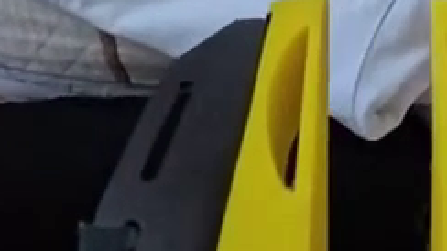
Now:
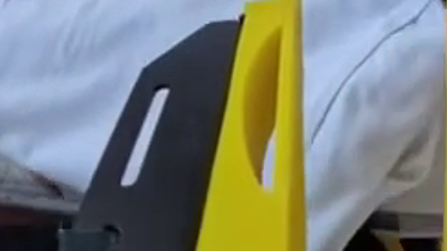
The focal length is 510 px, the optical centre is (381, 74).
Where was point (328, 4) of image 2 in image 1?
out of view
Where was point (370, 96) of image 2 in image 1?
out of view
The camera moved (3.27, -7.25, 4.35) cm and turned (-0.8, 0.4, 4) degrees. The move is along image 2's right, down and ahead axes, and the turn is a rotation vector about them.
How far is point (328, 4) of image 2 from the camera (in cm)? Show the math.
Match in image 1: out of view, so can't triangulate
Estimated depth ≈ 25.2 cm
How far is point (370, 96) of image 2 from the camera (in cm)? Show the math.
Match in image 1: out of view, so can't triangulate
Estimated depth ≈ 22.5 cm
